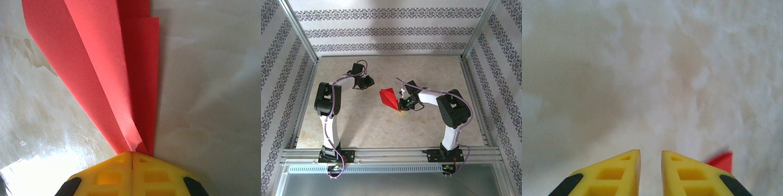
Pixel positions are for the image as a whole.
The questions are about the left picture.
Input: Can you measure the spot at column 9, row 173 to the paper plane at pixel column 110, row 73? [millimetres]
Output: 305 millimetres
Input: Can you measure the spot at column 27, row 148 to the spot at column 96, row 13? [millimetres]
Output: 185 millimetres
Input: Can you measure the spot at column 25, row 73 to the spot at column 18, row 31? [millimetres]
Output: 34 millimetres
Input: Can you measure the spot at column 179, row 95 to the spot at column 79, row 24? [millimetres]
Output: 64 millimetres
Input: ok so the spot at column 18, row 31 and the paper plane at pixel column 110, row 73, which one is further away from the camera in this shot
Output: the spot at column 18, row 31
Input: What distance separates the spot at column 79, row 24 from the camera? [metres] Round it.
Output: 0.09 metres
